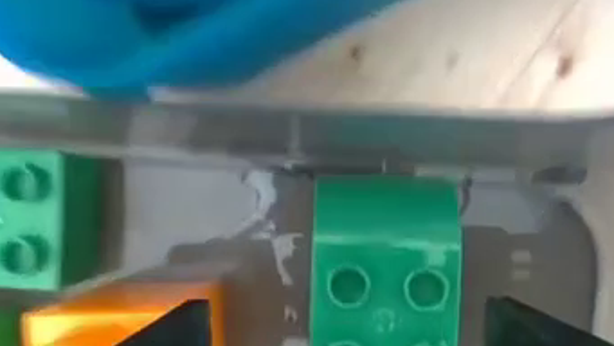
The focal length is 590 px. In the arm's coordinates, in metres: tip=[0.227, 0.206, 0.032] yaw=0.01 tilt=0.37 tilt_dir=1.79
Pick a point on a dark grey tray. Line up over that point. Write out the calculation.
Dark grey tray: at (528, 267)
Spot straight below the gripper: (342, 307)
Offset right in the image ≈ 0.045 m
Offset up in the image ≈ 0.007 m
Image right, in the arm's axes = (cos(yaw), sin(yaw)) = (cos(0.01), sin(0.01)) = (1.000, 0.010)
Image up, in the arm's axes = (-sin(yaw), cos(yaw)) = (-0.010, 1.000)
Move = offset right · image right + offset up · image up = 0.045 · (1.000, 0.010) + 0.007 · (-0.010, 1.000) = (0.045, 0.007) m
Goal = tip + move = (0.227, 0.206) + (0.045, 0.007) = (0.272, 0.213) m
Length of the move = √(0.045² + 0.007²) = 0.046 m
Already lined up (within 0.02 m)? 0.046 ≥ 0.02, so no
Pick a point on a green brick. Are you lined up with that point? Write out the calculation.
Green brick: at (384, 309)
Spot straight below the gripper: (342, 307)
Offset right in the image ≈ 0.009 m
Offset up in the image ≈ 0.000 m
Image right, in the arm's axes = (cos(yaw), sin(yaw)) = (cos(0.01), sin(0.01)) = (1.000, 0.010)
Image up, in the arm's axes = (-sin(yaw), cos(yaw)) = (-0.010, 1.000)
Move = offset right · image right + offset up · image up = 0.009 · (1.000, 0.010) + 0.000 · (-0.010, 1.000) = (0.009, 0.000) m
Goal = tip + move = (0.227, 0.206) + (0.009, 0.000) = (0.236, 0.206) m
Length of the move = √(0.009² + 0.000²) = 0.009 m
Lined up (within 0.02 m)? 0.009 < 0.02, so yes
